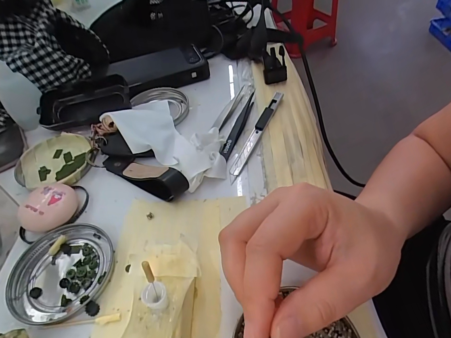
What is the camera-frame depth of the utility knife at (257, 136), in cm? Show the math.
Edges: (280, 92), (230, 181)
Physical span across the view ≈ 11.2 cm
Span in the image = √((280 - 230)² + (181 - 92)²) = 102 px
Focal length ≈ 290 px
Distance from the camera = focal length · physical span / span in the image = 290 · 11.2 / 102 = 31.8 cm
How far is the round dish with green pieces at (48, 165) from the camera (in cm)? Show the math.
Edges: (14, 174), (89, 165)
Physical span across the view ≈ 8.4 cm
Span in the image = √((89 - 14)² + (174 - 165)²) = 76 px
Distance from the camera = focal length · physical span / span in the image = 290 · 8.4 / 76 = 32.1 cm
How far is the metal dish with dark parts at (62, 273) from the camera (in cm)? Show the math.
Edges: (10, 312), (109, 236)
Physical span across the view ≈ 10.0 cm
Span in the image = √((109 - 10)² + (312 - 236)²) = 125 px
Distance from the camera = focal length · physical span / span in the image = 290 · 10.0 / 125 = 23.2 cm
